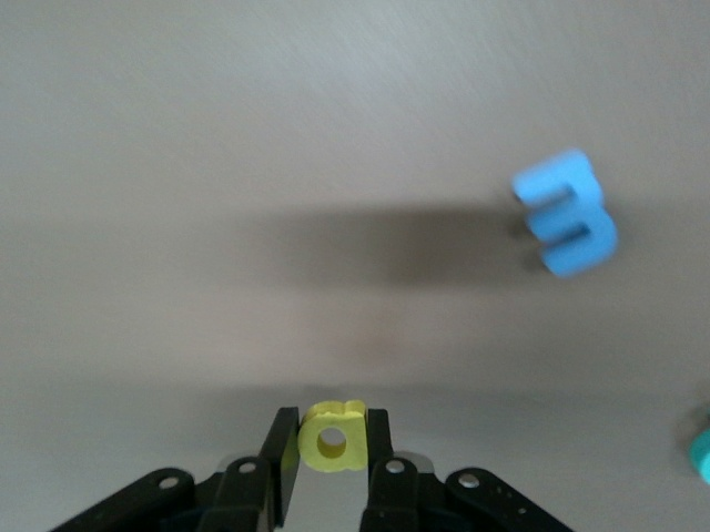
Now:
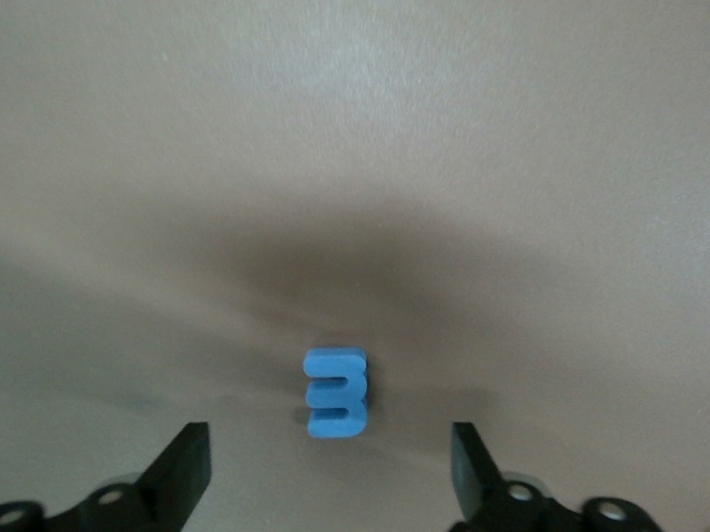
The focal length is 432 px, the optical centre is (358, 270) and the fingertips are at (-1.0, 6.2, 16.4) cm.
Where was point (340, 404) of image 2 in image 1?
[577, 223]
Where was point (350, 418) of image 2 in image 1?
[595, 237]
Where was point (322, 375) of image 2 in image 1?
[541, 197]
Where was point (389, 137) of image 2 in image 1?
out of view
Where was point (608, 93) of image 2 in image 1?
out of view
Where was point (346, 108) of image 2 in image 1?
out of view
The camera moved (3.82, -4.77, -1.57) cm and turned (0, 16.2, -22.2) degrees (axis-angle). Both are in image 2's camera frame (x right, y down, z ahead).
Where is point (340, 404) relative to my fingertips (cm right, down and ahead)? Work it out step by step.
In image 1: (577, 223)
Lens distortion: small
With the camera's turn undone = (577, 223) rotated by (0, -16.2, 22.2) degrees = (443, 283)
Shift in y = 283 - 404 = -121 px
Pixels from centre = 283 - 270 = 13 px
Depth = (focal length * move down - pixels from centre * move ahead) / shift = (432 * (-4.77) - 13 * (-1.57)) / (-121) = (-2060.64 - (-20.41)) / (-121) = -2040.23 / (-121) = 16.9 cm
Right of the camera = (x - centre x) * depth / focal length = (340 - 358) * 16.9 / 432 = -0.7 cm
Down from the camera = (y - centre y) * depth / focal length = (404 - 270) * 16.9 / 432 = 5.2 cm
Offset = (right, down, depth) - fingertips = (-0.7, 5.2, 16.9) - (-1.0, 6.2, 16.4) = (0.3, -1.0, 0.5) cm
Between the fingers? maybe
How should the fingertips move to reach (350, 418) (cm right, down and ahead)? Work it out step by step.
In image 1: (595, 237)
Lens distortion: small
With the camera's turn undone = (595, 237) rotated by (0, -16.2, 22.2) degrees = (452, 301)
Shift in y = 301 - 418 = -117 px
Pixels from centre = 301 - 270 = 31 px
Depth = (focal length * move down - pixels from centre * move ahead) / shift = (432 * (-4.77) - 31 * (-1.57)) / (-117) = (-2060.64 - (-48.67)) / (-117) = -2011.97 / (-117) = 17.2 cm
Right of the camera = (x - centre x) * depth / focal length = (350 - 358) * 17.2 / 432 = -0.3 cm
Down from the camera = (y - centre y) * depth / focal length = (418 - 270) * 17.2 / 432 = 5.9 cm
Offset = (right, down, depth) - fingertips = (-0.3, 5.9, 17.2) - (-1.0, 6.2, 16.4) = (0.7, -0.3, 0.8) cm
Between the fingers? maybe
